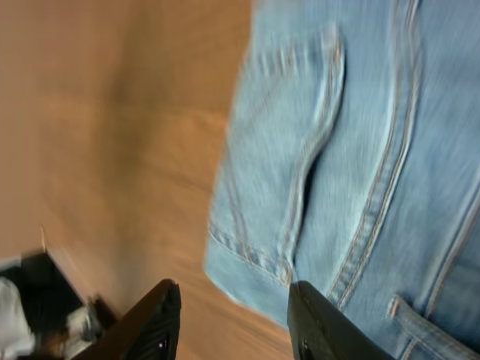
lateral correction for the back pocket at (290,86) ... Right.
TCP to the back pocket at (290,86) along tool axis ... 189 mm.
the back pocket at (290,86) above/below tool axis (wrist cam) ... 31 mm up.
